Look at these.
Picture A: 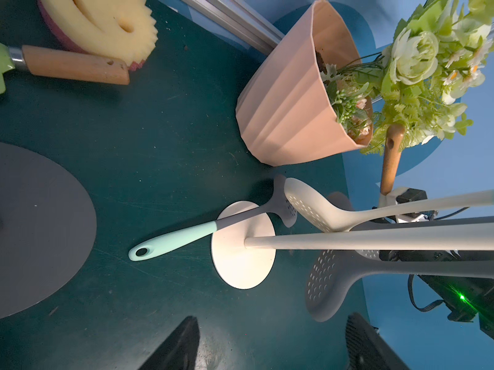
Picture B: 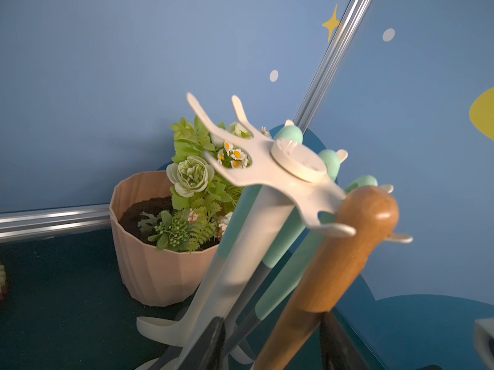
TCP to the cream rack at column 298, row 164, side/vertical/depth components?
1.1 cm to the right; 6.1 cm up; 2.5 cm forward.
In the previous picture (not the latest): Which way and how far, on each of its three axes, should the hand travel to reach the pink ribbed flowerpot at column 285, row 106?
1.7 cm to the right; 6.9 cm up; 24.2 cm forward.
